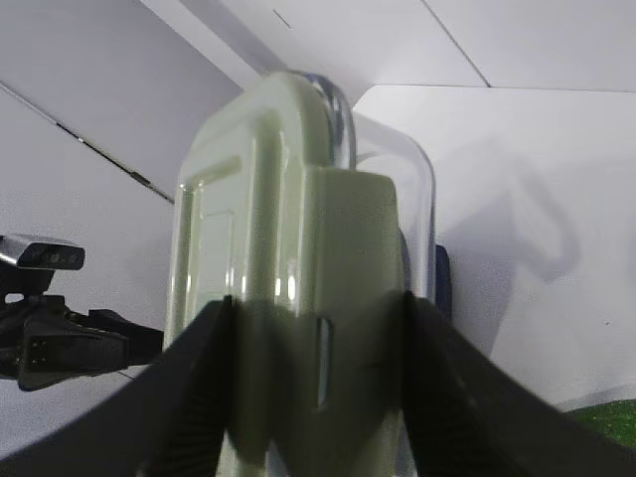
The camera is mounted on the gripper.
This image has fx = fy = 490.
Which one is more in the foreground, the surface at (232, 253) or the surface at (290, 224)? the surface at (290, 224)
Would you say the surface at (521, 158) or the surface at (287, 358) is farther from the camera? the surface at (521, 158)
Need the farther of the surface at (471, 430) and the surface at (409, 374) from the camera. the surface at (409, 374)
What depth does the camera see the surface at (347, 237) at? 10.7 cm
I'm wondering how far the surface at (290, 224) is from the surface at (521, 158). 45.8 cm
